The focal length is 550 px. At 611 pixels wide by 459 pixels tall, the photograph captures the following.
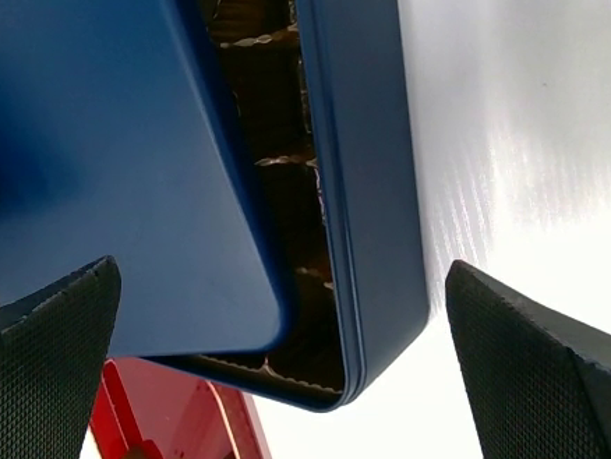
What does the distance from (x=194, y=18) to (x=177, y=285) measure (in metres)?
0.099

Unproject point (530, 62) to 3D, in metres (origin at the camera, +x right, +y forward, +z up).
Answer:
(0.074, 0.179, 0.055)

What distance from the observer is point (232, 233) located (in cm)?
18.7

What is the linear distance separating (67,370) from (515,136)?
0.156 metres

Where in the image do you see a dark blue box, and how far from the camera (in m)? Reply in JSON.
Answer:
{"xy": [380, 126], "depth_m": 0.186}

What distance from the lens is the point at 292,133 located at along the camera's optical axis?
0.637 feet

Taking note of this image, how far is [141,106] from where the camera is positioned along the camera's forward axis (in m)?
0.190

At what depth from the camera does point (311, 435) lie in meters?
0.295

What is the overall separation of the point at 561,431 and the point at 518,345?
19 mm

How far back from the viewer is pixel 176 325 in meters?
0.220

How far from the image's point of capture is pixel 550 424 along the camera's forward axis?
0.309 feet

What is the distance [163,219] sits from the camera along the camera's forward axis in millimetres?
204

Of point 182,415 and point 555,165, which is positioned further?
point 182,415

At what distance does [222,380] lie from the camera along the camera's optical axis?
226mm

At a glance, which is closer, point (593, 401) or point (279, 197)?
point (593, 401)

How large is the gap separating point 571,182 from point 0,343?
6.75 inches

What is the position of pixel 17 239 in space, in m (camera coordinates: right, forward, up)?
(-0.140, 0.261, -0.005)

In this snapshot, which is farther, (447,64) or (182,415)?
(182,415)
